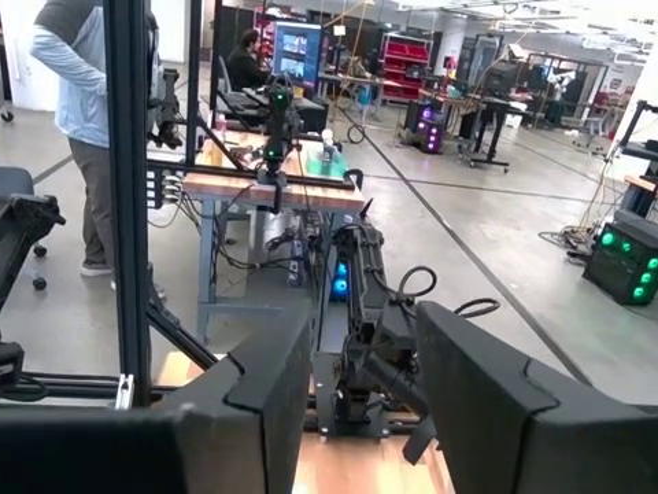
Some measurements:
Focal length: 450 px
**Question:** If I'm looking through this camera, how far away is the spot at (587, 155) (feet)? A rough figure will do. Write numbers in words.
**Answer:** Nineteen feet.

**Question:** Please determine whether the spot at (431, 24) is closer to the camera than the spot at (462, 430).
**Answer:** No.

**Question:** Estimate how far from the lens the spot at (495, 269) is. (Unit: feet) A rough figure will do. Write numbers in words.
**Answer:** Twelve feet.

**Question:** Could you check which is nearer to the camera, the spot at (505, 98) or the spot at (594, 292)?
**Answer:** The spot at (594, 292).

